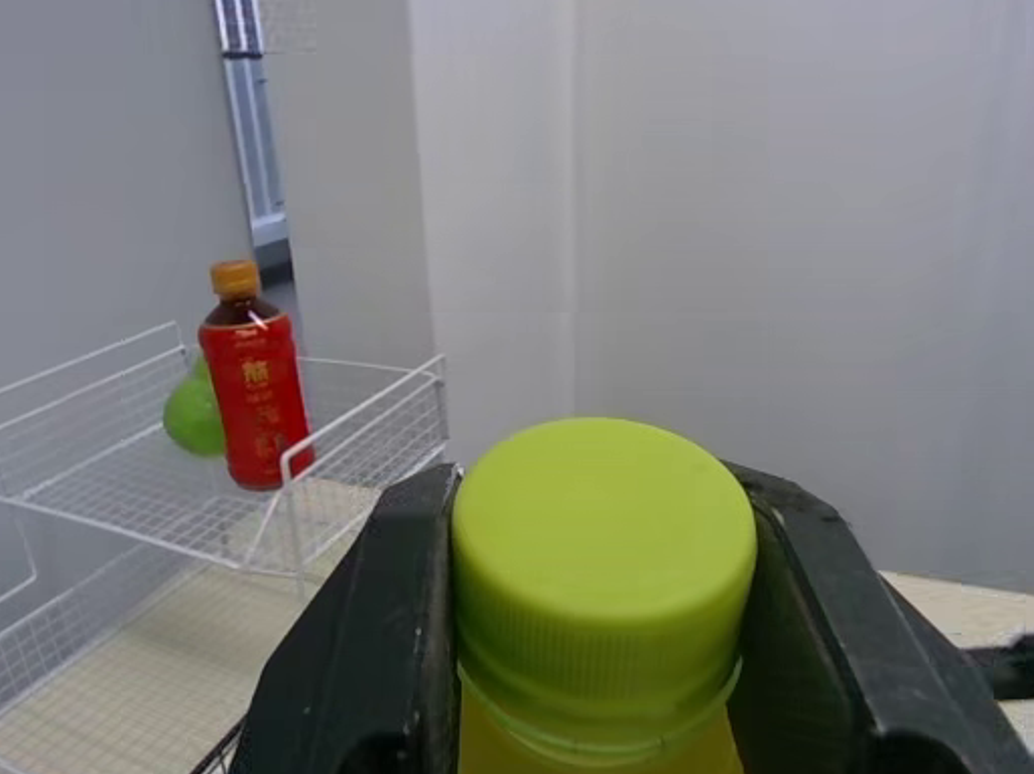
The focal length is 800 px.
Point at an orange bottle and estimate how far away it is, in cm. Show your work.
Position in the image: (248, 343)
Edges: (213, 383), (295, 364)
Size in pixels = √((295 - 213)² + (383 - 364)²) = 84 px
Actual size ≈ 5.2 cm
Distance from the camera = focal length · actual size / size in pixels = 800 · 5.2 / 84 = 49.5 cm
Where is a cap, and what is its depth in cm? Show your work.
Position in the image: (601, 531)
Edges: (604, 420), (604, 748)
Size in pixels = 748 - 420 = 328 px
Actual size ≈ 3.5 cm
Distance from the camera = focal length · actual size / size in pixels = 800 · 3.5 / 328 = 8.5 cm
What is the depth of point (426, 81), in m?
0.77
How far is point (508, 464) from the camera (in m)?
0.09
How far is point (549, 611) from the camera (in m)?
0.07
